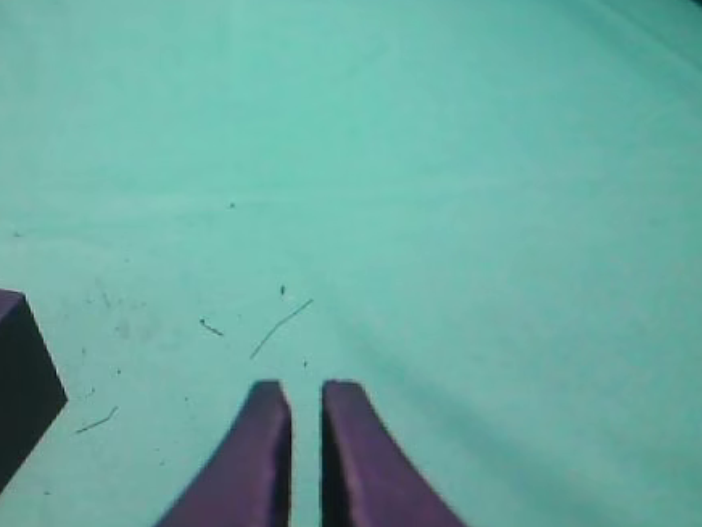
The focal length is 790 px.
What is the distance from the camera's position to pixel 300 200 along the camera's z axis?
36.9cm

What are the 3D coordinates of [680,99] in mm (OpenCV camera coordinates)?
(168, -85, 414)

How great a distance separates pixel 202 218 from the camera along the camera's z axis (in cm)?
36.5

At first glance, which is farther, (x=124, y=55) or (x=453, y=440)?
(x=124, y=55)

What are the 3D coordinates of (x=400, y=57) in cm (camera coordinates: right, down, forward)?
(3.0, -12.5, 47.3)

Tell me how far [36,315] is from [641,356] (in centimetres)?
23.4

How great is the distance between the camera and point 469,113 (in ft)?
1.372

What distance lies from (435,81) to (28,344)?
27.5 centimetres

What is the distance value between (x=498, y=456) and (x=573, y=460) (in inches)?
0.90

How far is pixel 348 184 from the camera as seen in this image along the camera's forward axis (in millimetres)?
377

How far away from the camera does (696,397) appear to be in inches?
10.72

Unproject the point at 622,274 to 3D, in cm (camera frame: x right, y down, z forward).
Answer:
(10.6, 0.4, 31.8)

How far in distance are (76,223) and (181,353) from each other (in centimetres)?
10.8

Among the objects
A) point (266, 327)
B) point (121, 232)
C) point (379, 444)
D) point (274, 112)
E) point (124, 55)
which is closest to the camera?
point (379, 444)

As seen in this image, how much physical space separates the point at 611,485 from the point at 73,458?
172 mm

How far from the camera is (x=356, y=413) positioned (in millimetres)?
105

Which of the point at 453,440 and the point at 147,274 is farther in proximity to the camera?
the point at 147,274

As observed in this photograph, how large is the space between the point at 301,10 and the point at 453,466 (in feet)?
1.224

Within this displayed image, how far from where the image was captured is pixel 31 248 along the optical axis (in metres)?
0.356

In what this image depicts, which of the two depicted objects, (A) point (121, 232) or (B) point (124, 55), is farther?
(B) point (124, 55)

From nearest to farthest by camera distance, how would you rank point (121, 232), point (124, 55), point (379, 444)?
point (379, 444), point (121, 232), point (124, 55)

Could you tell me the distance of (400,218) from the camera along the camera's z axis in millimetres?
355

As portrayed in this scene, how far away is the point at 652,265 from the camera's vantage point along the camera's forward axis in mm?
321
